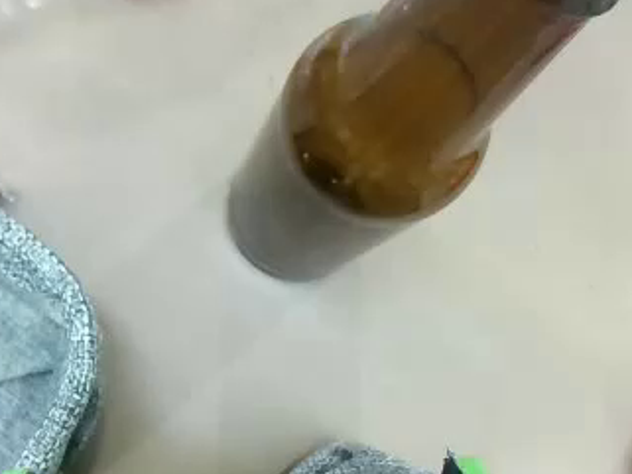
(1) Using depth, how far is the point at x=408, y=368 from the point at x=294, y=54? (in cm)
Solution: 13.6
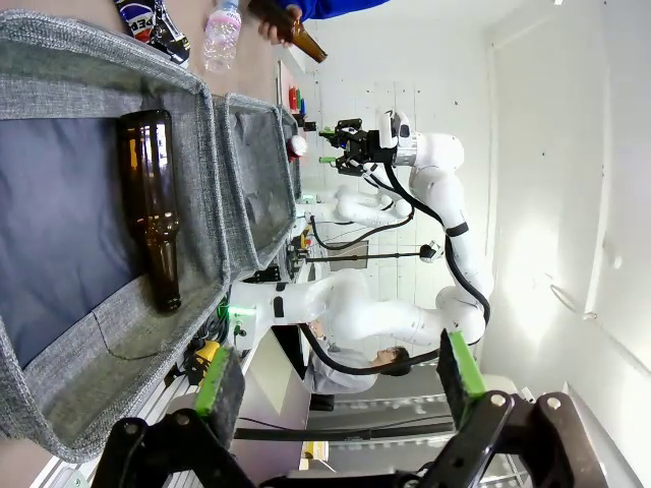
(2) Using depth, how far is the point at x=332, y=101 from the point at x=293, y=266? (in cm)
Solution: 185.7
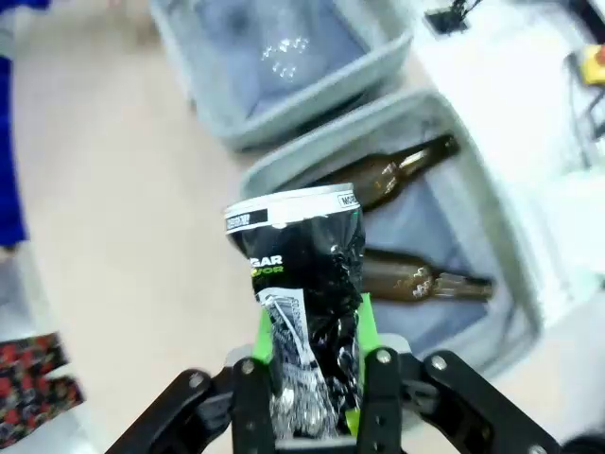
(3) Using depth, how far is the black can @ x=308, y=312 from the point at x=263, y=141? (in cm)
Solution: 24.6
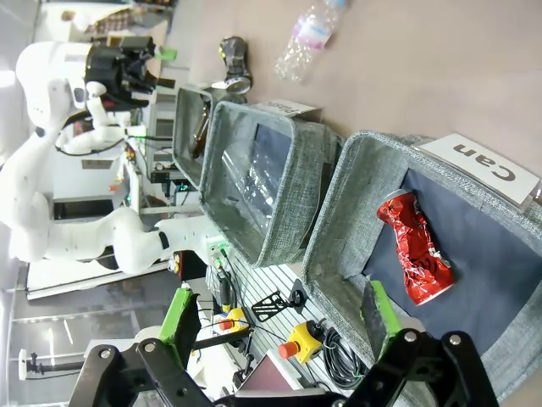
(4) Using depth, how far is the point at x=414, y=169 from the point at x=198, y=49? (in cm)
Solution: 82.7
